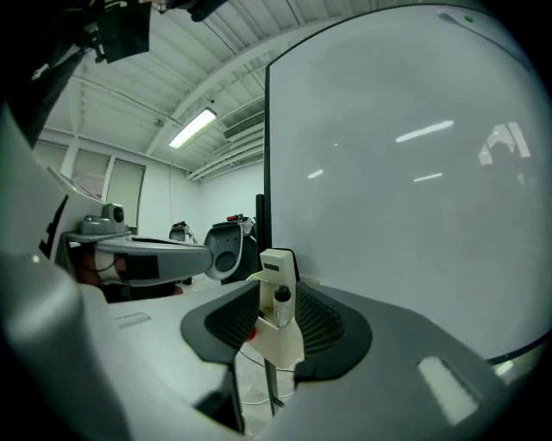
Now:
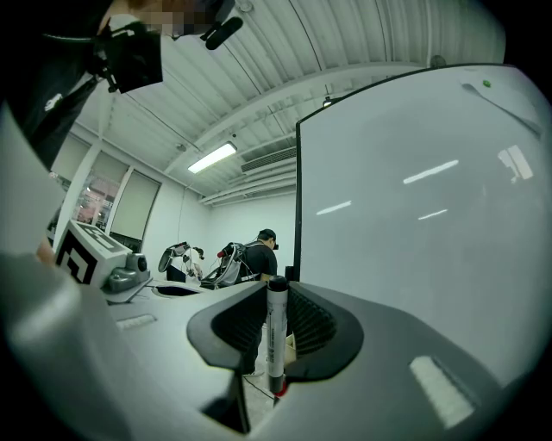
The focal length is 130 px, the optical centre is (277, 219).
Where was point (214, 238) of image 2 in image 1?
[207, 213]
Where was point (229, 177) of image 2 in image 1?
[214, 147]
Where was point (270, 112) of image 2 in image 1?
[247, 71]
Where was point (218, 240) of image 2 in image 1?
[211, 215]
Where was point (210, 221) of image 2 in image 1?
[200, 197]
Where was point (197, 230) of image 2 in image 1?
[188, 208]
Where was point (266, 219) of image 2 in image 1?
[257, 186]
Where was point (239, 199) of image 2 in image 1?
[227, 169]
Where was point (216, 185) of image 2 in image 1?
[202, 158]
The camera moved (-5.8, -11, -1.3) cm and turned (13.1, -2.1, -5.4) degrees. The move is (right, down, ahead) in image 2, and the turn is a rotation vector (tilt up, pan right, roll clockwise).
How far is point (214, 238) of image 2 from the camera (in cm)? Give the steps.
In image 1: (207, 213)
Lens distortion: small
Without the rotation = (207, 213) rotated by (-13.1, 2.1, 5.4) degrees = (212, 236)
Parallax in x = 212 - 214 = -2 px, too small to triangulate
Estimated depth ~ 326.9 cm
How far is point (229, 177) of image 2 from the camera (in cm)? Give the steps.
In image 1: (214, 147)
Lens distortion: too large to triangulate
Estimated depth ~ 278.6 cm
